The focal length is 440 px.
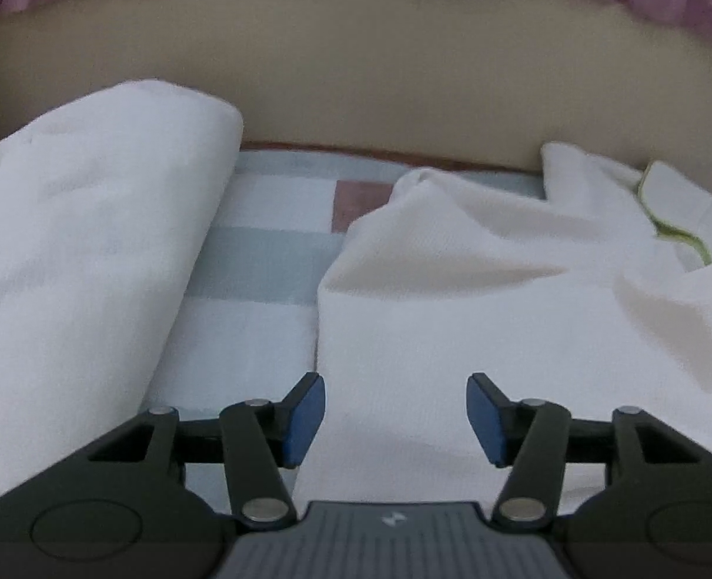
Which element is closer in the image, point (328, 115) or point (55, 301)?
point (55, 301)

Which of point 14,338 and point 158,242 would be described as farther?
point 158,242

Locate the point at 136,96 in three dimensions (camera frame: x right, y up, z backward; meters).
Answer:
(-0.130, 0.111, -0.220)

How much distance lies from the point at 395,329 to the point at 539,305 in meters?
0.082

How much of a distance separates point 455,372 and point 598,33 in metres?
0.258

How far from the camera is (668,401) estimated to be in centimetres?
17.6

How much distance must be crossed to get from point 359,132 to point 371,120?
1.3 cm

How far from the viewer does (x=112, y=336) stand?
6.07 inches

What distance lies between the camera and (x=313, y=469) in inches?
6.68

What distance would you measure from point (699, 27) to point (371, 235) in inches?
11.92

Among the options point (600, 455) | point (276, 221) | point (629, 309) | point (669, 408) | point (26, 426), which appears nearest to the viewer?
point (600, 455)

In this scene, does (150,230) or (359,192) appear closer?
(150,230)

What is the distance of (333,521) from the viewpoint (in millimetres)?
59

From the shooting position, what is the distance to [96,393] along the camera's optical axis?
0.456 ft

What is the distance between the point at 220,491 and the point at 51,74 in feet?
1.160

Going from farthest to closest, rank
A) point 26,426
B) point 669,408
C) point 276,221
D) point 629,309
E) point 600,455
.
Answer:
point 276,221, point 629,309, point 669,408, point 26,426, point 600,455

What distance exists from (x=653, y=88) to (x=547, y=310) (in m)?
0.216

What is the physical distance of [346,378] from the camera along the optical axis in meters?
0.199

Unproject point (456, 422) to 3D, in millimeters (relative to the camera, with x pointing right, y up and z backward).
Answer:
(42, -57, -181)

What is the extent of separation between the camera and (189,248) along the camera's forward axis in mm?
213

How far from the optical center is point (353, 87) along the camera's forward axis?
0.297m

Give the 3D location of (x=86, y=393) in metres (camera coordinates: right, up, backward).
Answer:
(-0.097, -0.037, -0.135)

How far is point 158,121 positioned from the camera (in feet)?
0.709
